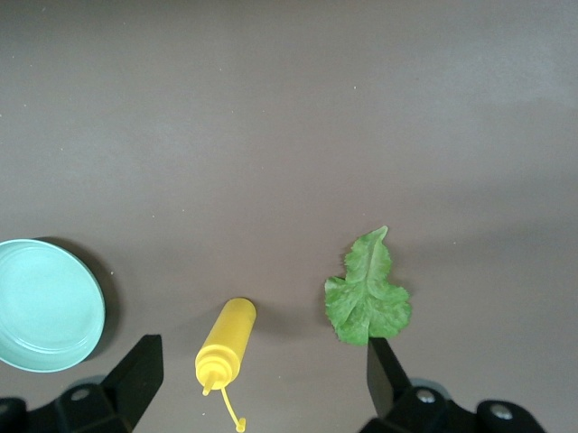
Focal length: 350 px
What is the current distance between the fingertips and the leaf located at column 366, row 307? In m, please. 0.340 metres.
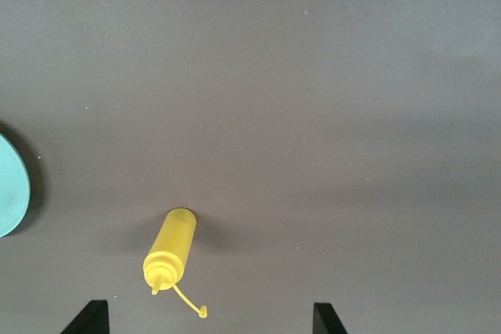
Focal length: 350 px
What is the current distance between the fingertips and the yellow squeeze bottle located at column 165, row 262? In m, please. 0.243 metres.
